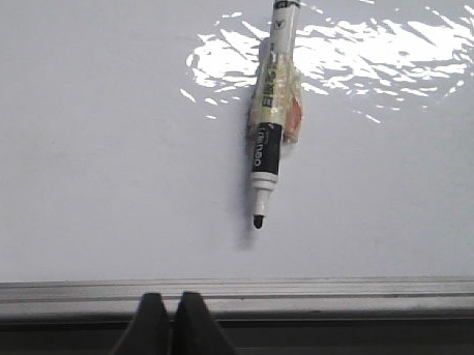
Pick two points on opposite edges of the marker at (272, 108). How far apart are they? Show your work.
Real size ~ 2.1 cm
Endpoints: (251, 105), (289, 112)
Size in pixels = sqrt((289 - 251)**2 + (112 - 105)**2) = 39 px
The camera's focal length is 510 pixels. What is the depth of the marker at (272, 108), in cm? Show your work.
Depth = focal length * real size / size in pixels = 510 * 2.1 / 39 = 27.5 cm
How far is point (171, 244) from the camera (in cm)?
28.5
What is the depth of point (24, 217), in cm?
28.7
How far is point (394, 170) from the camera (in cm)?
29.7
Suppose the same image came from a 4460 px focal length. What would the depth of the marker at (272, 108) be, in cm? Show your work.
Depth = focal length * real size / size in pixels = 4460 * 2.1 / 39 = 240.2 cm
